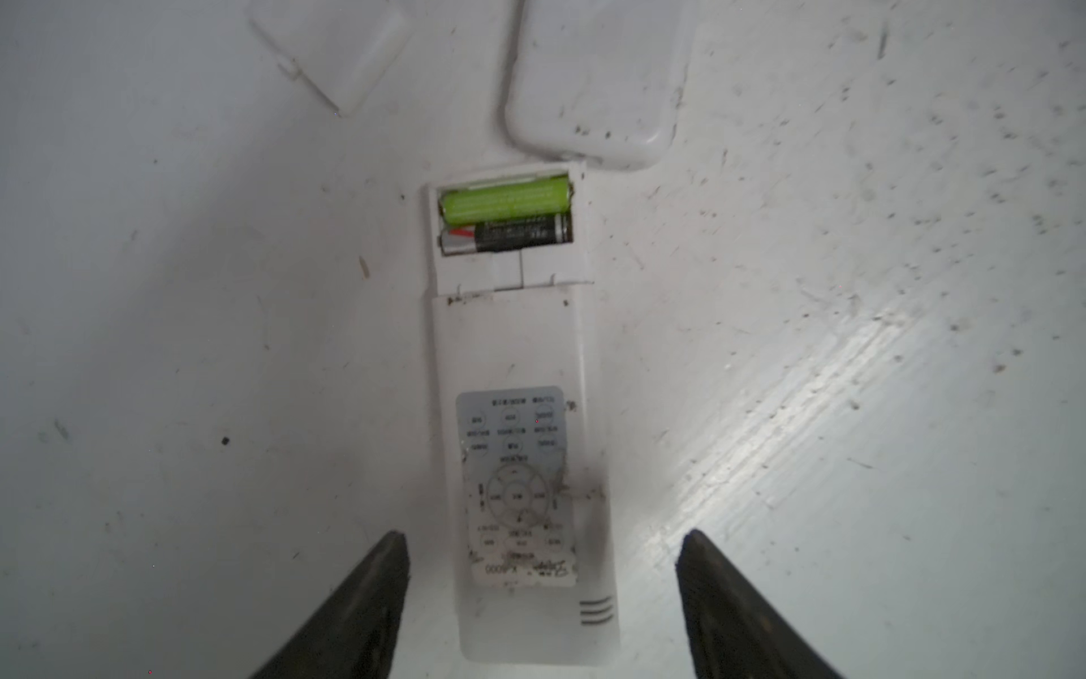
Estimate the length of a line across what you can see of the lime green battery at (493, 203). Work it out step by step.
Physical span ≈ 4.2 cm
Edges: (442, 211), (569, 193)
Apparent span = √((569 - 442)² + (211 - 193)²) = 128 px
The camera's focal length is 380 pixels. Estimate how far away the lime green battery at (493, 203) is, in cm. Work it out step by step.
Distance from the camera = focal length × physical span / apparent span = 380 × 4.2 / 128 = 12.5 cm
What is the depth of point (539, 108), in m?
0.12
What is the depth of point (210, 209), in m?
0.15
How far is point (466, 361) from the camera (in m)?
0.13
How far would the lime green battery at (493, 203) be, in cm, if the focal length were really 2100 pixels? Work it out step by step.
Distance from the camera = focal length × physical span / apparent span = 2100 × 4.2 / 128 = 68.9 cm
